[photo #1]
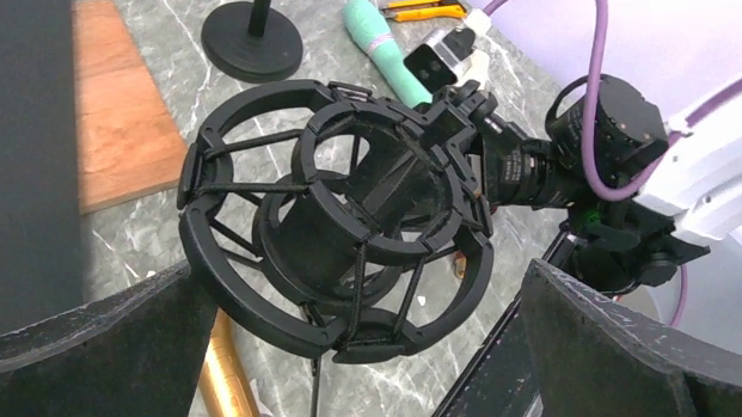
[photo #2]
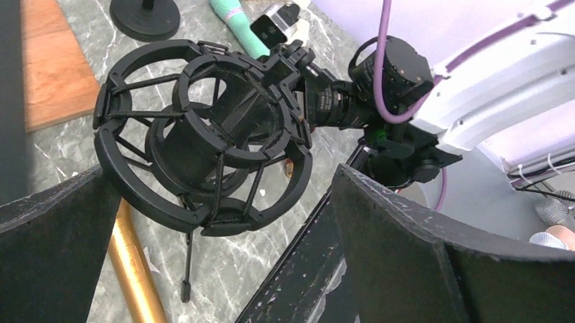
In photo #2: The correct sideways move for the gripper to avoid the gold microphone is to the right.
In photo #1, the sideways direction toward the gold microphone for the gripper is left.
